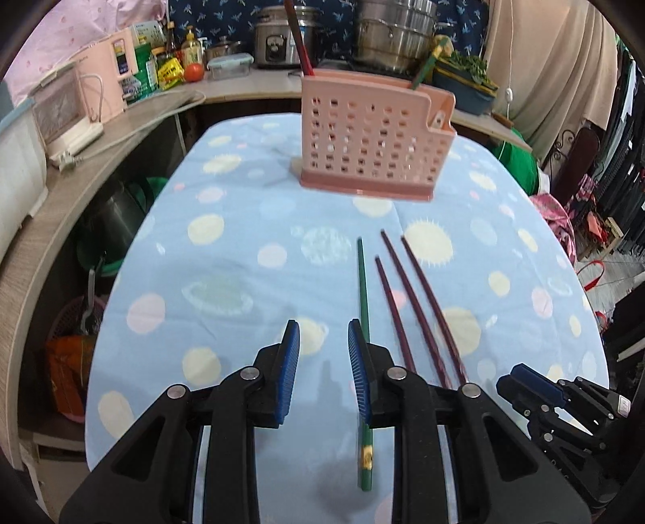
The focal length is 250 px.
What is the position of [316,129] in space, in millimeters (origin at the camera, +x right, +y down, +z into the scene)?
(-8, -147, 248)

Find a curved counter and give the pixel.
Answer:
(120, 133)

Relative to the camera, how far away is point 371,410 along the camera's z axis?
6.6cm

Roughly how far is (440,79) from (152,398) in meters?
0.965

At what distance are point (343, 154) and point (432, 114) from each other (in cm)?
13.9

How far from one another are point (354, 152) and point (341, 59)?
1008 mm

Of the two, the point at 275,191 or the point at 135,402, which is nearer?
the point at 135,402

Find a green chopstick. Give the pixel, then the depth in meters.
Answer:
(363, 298), 0.221 meters

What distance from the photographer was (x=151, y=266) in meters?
0.224

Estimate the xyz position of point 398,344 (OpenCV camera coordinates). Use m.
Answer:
(0.064, 0.071, 0.197)

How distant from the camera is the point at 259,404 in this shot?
0.067m

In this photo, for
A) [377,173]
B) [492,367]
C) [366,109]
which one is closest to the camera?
[492,367]

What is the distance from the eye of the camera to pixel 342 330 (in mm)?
203

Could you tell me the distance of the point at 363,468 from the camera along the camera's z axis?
0.133 m

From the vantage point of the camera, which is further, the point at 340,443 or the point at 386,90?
the point at 386,90

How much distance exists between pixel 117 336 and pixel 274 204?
0.764ft

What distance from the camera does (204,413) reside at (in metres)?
0.062

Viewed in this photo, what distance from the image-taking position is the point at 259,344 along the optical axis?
19.0cm

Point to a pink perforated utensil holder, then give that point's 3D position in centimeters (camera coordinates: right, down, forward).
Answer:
[371,136], at (5.3, -13.8, 24.6)

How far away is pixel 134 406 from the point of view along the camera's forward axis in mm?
139

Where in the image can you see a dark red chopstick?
[300, 40]
